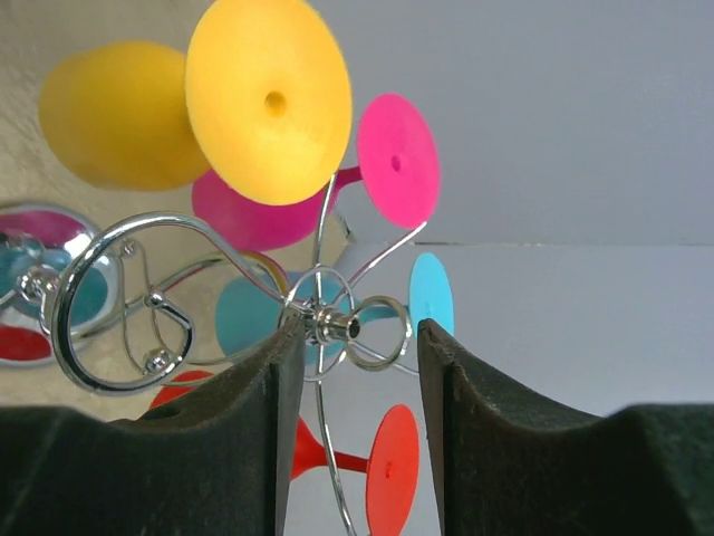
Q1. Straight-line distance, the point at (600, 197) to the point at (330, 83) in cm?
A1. 53.4 centimetres

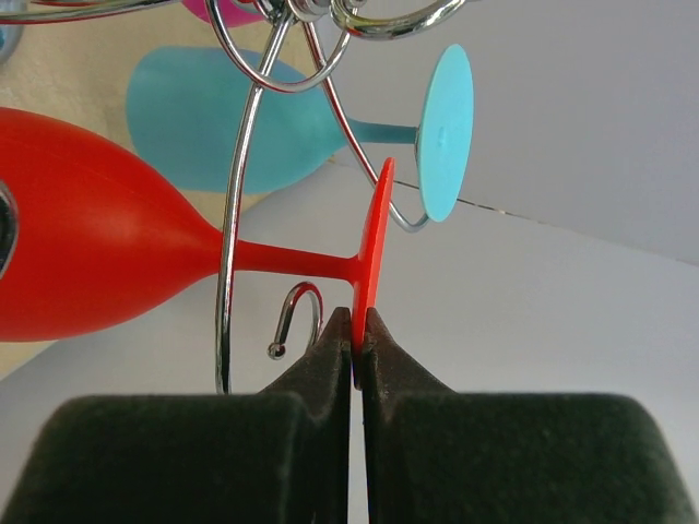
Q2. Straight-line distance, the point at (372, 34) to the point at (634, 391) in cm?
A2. 43.5 centimetres

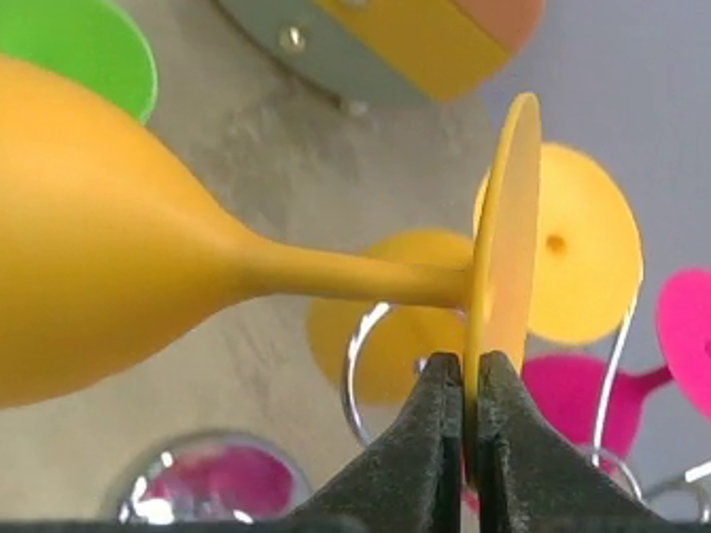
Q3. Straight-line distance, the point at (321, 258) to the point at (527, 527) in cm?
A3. 9.7 centimetres

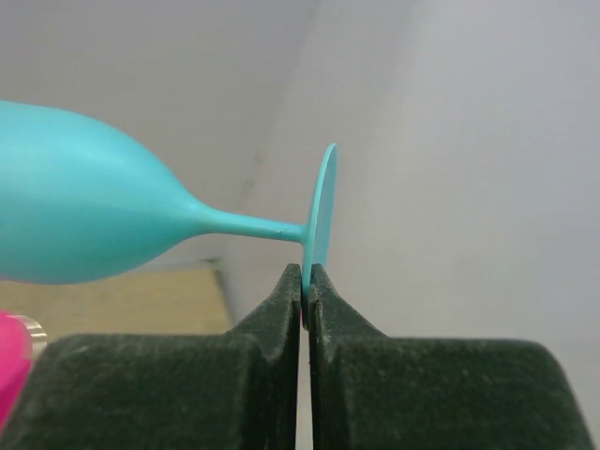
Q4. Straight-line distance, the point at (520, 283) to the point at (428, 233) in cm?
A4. 10.2 centimetres

